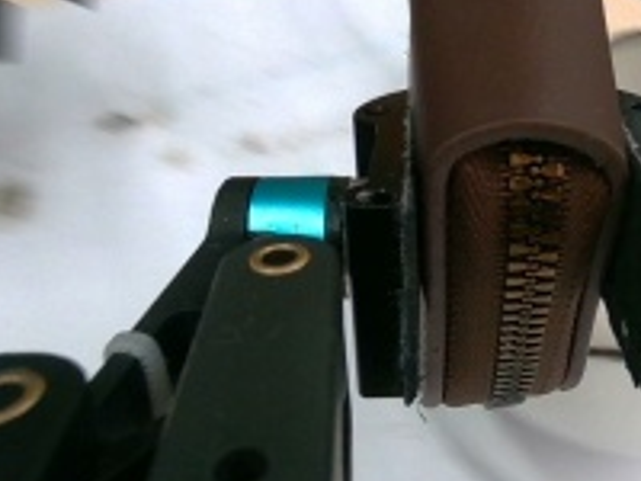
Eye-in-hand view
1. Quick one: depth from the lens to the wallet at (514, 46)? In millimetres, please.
91 millimetres
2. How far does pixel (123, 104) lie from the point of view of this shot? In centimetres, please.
38.3 centimetres
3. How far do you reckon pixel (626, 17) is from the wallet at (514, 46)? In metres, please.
0.391 metres
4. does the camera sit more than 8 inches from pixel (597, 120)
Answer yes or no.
No
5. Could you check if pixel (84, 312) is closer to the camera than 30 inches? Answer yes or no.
Yes
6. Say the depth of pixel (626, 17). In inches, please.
16.6 inches
